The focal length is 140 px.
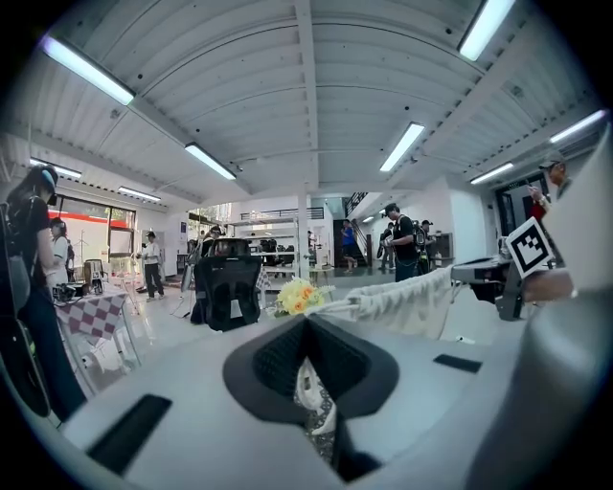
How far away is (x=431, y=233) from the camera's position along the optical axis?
334.3 cm

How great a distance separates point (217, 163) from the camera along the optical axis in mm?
1970

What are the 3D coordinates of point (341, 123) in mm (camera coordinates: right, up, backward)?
(546, 1802, -1761)

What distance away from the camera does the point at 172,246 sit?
13.396ft

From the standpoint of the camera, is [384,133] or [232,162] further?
[232,162]

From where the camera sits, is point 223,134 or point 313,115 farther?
point 223,134

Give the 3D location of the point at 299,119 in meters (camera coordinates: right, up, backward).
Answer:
(-0.080, 1.769, -1.665)

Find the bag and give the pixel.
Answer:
(411, 301)

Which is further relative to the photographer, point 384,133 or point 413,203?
point 413,203

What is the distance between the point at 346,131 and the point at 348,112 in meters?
0.391

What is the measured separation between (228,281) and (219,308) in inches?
10.10

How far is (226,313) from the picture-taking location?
42.04 inches

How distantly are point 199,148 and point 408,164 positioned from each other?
3.877 meters

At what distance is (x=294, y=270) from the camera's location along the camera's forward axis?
3270mm

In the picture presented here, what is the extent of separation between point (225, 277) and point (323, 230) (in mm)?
4100

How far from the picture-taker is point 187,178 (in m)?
2.725

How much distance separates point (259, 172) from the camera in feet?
9.972

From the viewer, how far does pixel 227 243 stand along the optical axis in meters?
1.057
